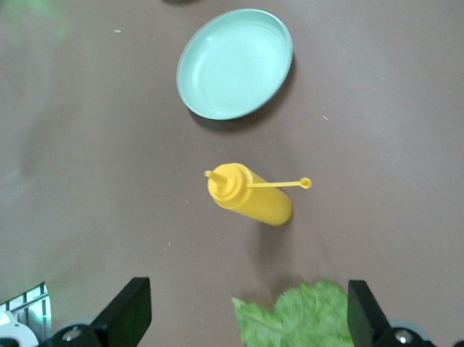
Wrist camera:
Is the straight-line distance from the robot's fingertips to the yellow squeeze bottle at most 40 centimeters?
Yes.
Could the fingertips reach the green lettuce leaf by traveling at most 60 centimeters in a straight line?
Yes.
